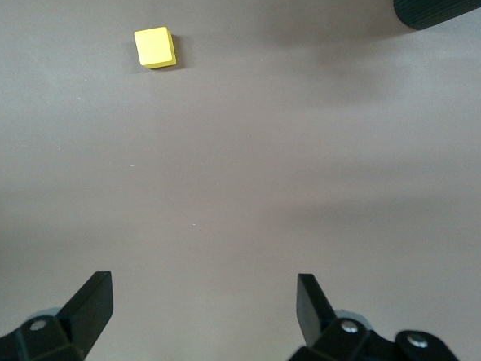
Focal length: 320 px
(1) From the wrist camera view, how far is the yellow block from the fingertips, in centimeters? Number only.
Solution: 39.5
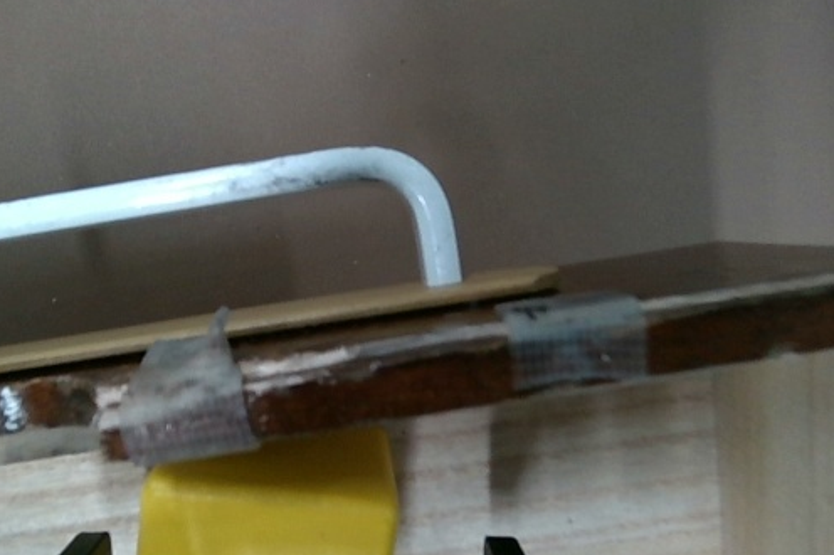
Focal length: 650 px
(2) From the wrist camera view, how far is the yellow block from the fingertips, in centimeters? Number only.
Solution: 3.6
